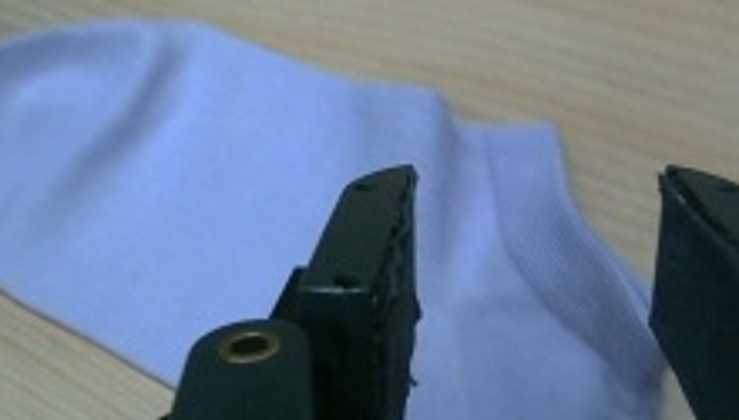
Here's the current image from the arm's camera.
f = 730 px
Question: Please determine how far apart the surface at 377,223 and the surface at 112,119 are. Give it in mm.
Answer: 125 mm.

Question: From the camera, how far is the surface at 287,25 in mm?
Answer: 203 mm.

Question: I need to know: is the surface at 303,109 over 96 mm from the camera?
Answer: Yes.

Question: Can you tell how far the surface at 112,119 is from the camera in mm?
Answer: 192 mm.

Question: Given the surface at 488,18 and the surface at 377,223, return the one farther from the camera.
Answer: The surface at 488,18.

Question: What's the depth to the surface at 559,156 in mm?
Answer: 164 mm.

